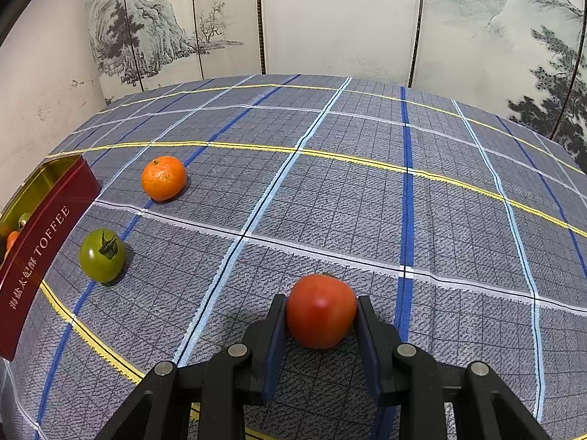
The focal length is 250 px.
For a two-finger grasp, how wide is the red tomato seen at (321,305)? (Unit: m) 0.029 m
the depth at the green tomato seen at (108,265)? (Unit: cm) 11.8 cm
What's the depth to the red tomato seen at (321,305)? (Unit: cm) 9.8 cm
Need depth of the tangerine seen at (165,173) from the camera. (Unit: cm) 16.4 cm
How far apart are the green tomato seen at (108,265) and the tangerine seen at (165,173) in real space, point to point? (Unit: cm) 8.4 cm
